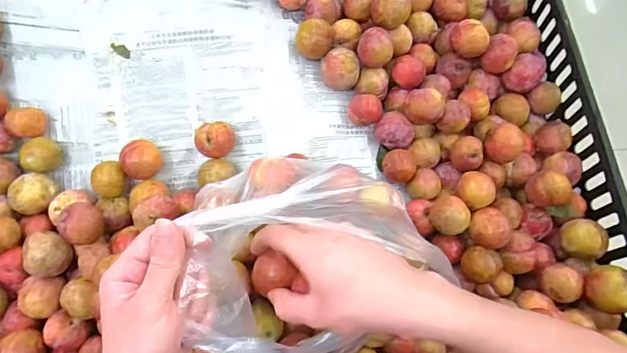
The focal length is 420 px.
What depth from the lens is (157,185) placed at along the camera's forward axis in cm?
49.0

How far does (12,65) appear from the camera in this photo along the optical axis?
50.6 cm

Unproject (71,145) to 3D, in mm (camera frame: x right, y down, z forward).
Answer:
(-296, -37, 516)

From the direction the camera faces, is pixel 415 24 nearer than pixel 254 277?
No

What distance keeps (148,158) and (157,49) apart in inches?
5.17

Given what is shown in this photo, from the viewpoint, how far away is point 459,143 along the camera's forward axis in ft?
1.661

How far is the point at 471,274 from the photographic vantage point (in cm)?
46.9

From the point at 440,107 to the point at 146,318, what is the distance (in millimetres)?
376

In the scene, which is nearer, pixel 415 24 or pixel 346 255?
pixel 346 255

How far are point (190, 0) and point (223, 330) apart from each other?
0.380m

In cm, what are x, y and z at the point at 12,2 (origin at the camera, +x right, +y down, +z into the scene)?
(-35.7, -20.6, 50.0)

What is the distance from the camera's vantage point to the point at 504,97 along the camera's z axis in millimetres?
561

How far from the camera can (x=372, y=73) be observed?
1.698 feet

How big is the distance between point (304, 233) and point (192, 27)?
315 millimetres

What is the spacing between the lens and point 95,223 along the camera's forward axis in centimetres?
46.0

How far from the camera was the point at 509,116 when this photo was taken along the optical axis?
544mm

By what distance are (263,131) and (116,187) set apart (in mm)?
181

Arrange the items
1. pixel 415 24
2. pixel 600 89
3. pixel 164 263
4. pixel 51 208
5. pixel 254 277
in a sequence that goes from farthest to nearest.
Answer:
pixel 600 89 → pixel 415 24 → pixel 51 208 → pixel 254 277 → pixel 164 263

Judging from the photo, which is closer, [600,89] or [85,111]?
[85,111]

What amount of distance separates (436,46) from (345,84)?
0.156 meters

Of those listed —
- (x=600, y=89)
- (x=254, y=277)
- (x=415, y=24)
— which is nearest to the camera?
(x=254, y=277)

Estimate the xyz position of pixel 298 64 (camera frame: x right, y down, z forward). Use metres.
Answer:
(-0.019, -0.141, 0.532)

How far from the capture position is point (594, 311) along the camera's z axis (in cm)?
44.7
